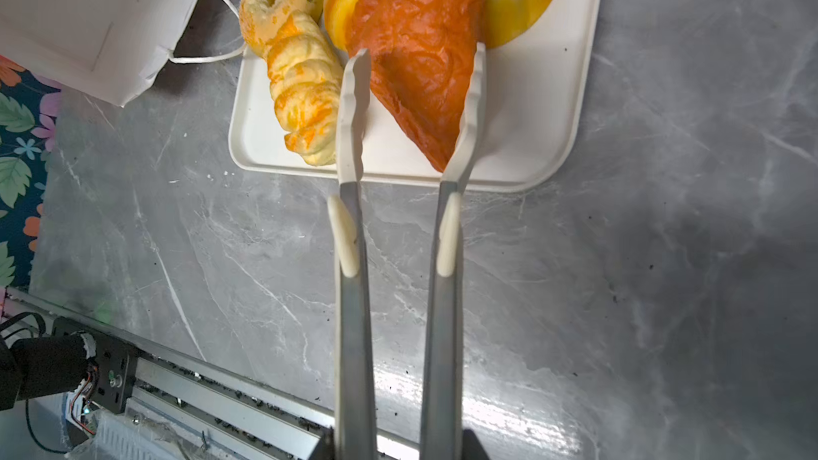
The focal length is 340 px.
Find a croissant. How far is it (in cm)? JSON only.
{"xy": [305, 71], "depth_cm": 24.5}
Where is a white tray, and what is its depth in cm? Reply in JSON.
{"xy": [539, 65], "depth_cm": 21.6}
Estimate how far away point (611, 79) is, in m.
0.20
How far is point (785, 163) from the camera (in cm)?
16.3
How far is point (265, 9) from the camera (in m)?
0.29
